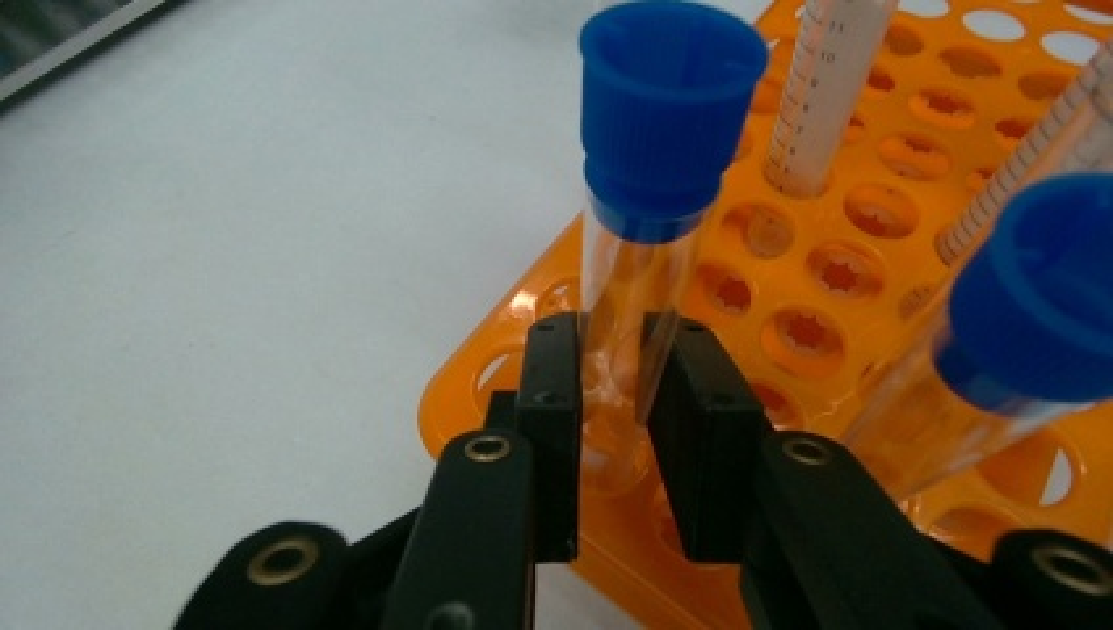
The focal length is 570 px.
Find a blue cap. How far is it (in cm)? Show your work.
Position in the image: (673, 56)
Opposite edges: (584, 122), (741, 122)
Span in the image = 741 - 584 = 157 px
Real span ≈ 1.2 cm
Distance from the camera = focal length × real span / span in the image = 570 × 1.2 / 157 = 4.4 cm
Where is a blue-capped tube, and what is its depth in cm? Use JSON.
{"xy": [1006, 366], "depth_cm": 4.8}
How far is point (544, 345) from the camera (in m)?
0.085
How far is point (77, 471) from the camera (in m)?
0.171
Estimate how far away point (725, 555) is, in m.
0.075
